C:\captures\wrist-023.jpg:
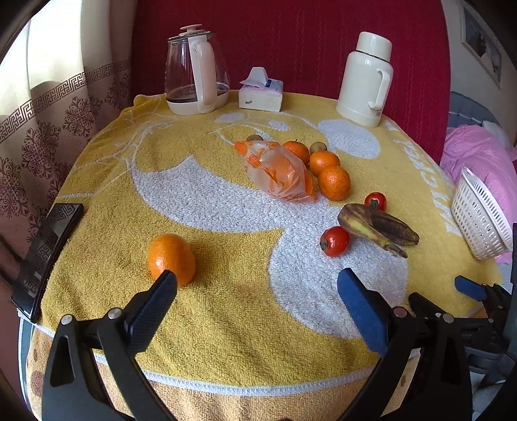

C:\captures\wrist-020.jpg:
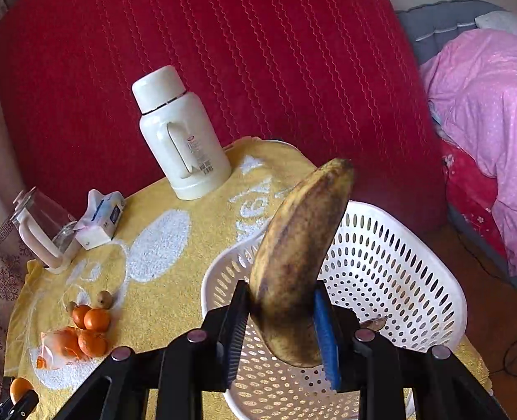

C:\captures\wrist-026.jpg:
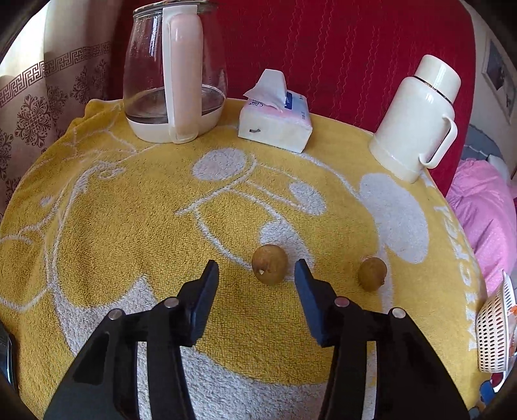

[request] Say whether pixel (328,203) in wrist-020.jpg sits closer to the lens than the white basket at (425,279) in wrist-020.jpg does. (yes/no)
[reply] yes
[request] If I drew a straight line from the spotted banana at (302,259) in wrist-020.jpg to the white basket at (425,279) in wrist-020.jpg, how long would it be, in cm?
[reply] around 12.0 cm
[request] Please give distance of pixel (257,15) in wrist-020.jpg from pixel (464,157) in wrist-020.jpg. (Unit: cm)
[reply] around 98.0 cm
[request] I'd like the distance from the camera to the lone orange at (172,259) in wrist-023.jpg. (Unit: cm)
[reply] around 13.1 cm
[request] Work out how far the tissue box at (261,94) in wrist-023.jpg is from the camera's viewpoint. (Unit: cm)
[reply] around 36.1 cm
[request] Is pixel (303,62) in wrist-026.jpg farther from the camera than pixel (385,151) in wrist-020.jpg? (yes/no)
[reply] no
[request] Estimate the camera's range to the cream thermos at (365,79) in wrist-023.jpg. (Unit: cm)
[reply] around 32.0 cm
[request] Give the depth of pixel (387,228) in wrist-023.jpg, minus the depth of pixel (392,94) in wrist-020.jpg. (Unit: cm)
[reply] -63.4 cm
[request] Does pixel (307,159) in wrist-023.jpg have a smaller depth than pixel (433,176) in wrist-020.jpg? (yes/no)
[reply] yes
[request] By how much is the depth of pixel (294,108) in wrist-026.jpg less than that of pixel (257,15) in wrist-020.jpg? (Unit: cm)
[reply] 46.2 cm
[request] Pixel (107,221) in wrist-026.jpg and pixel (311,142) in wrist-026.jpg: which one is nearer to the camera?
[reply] pixel (107,221) in wrist-026.jpg
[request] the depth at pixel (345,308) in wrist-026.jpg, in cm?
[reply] around 7.2 cm
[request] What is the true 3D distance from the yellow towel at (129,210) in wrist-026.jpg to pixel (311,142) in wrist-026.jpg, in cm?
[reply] around 25.8 cm
